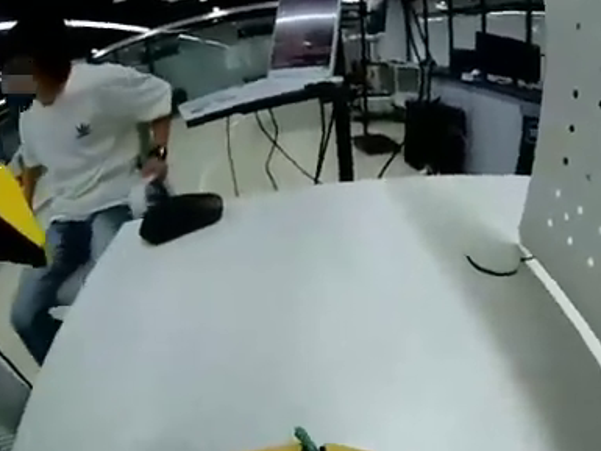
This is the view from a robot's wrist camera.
Prompt: Give the depth of the stand near (344, 134) relative to the camera. (Unit: cm) Number only.
Response: 70.9

Prompt: Calculate the distance from the stand near (344, 134) to pixel (426, 309). (Unit: cm) Number only.
Response: 56.3

Prompt: Who's closer to the camera, pixel (220, 261) or pixel (426, 309)?
Response: pixel (426, 309)

Prompt: how far is it pixel (465, 269) to pixel (284, 437)
(Unit: cm) Number only.
Response: 18.8

